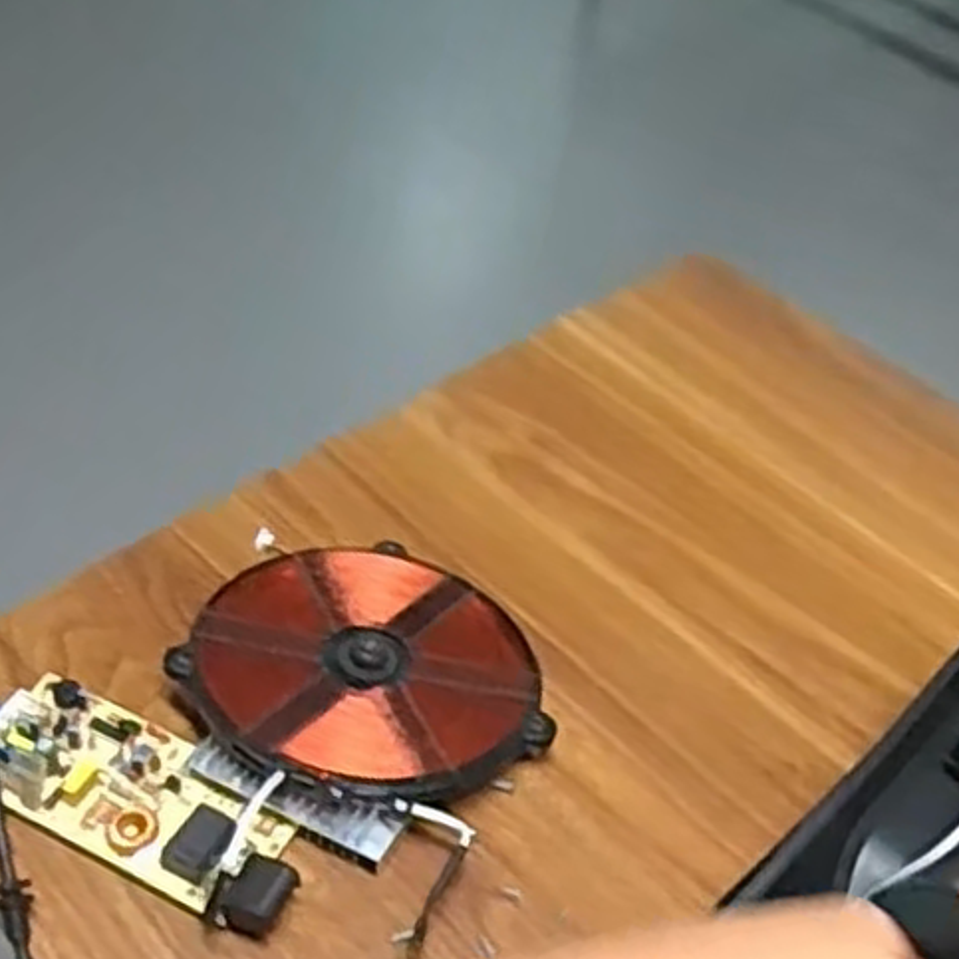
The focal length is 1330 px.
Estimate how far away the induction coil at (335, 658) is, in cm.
61.0
